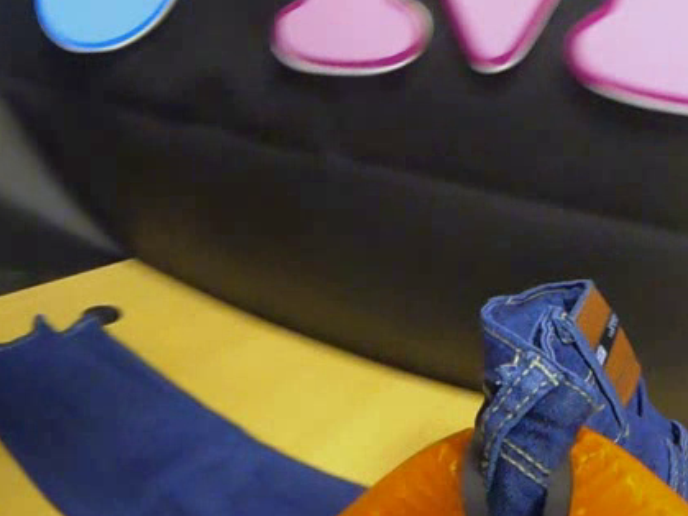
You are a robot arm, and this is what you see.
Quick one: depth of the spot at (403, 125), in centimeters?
About 36.5 cm

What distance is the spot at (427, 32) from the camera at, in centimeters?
About 31.2 cm

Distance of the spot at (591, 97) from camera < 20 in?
Yep

